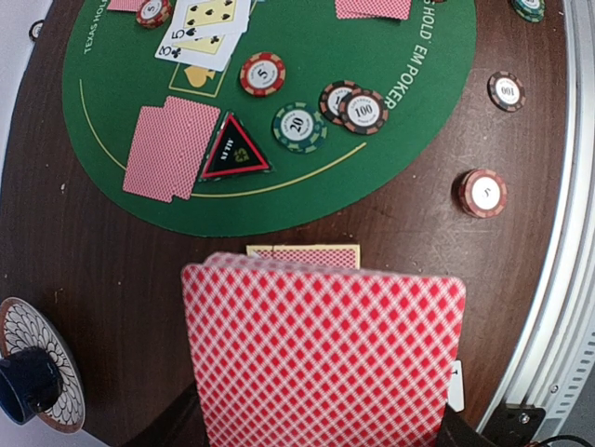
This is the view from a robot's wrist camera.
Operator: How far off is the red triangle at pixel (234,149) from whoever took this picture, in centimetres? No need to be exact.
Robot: 25
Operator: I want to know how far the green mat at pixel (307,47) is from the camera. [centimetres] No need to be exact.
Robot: 25
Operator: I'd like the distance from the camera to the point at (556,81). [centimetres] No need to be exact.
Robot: 22
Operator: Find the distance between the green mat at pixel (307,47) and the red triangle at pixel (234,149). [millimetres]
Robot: 114
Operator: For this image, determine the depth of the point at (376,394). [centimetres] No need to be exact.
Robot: 6
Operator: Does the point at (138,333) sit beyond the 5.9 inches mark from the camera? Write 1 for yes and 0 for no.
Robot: 1
